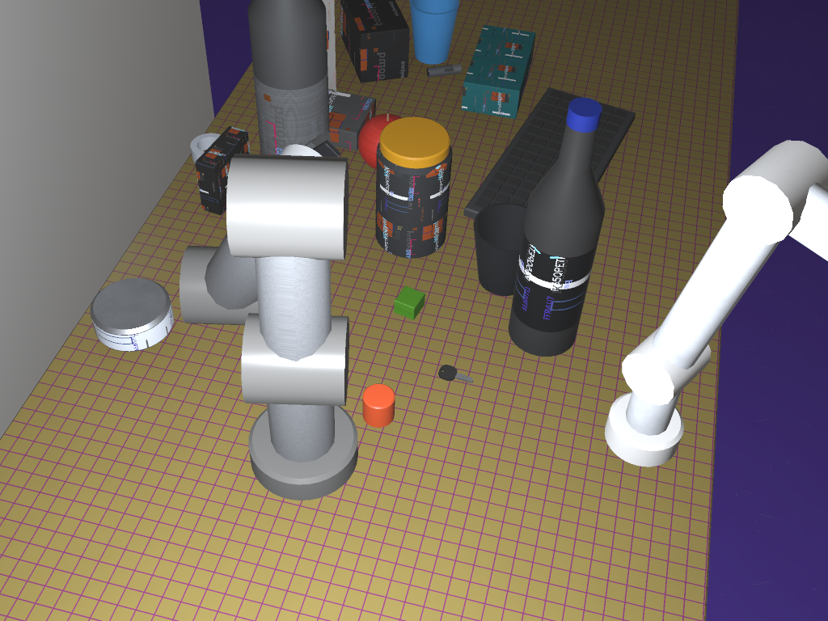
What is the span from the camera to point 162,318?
106.9cm

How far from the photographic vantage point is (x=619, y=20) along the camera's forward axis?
1587mm

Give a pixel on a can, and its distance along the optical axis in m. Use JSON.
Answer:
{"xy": [132, 314], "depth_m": 1.066}

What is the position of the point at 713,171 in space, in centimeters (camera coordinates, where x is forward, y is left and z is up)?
(132.9, -39.9, 18.5)

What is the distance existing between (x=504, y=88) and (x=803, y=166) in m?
0.684

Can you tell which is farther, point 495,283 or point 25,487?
point 495,283

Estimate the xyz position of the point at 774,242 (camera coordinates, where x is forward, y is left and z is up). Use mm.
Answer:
(737, -266, 50)

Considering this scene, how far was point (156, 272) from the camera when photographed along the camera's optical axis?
116.0 cm

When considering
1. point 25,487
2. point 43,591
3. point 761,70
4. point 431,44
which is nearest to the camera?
point 43,591

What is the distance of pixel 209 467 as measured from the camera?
0.979 metres

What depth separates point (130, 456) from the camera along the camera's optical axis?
98.4 centimetres

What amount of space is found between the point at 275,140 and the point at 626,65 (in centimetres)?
58.7

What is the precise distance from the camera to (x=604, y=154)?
1.323 m

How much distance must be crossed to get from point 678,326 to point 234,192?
398 mm

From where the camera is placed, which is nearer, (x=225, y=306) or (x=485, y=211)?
(x=225, y=306)

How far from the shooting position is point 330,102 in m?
1.354

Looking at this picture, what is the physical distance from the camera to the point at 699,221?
1258mm

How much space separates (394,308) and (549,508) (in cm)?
29.5
